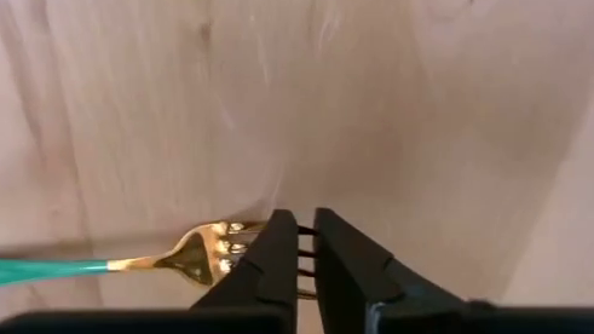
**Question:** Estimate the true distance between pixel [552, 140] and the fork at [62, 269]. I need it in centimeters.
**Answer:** 15.5 cm

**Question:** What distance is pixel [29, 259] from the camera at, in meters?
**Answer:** 0.138 m

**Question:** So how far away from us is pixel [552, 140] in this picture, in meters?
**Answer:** 0.101 m

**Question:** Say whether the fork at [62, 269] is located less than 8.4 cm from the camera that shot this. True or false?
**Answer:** false

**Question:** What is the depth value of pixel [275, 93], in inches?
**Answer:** 4.0 in

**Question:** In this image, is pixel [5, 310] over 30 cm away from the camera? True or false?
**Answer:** false

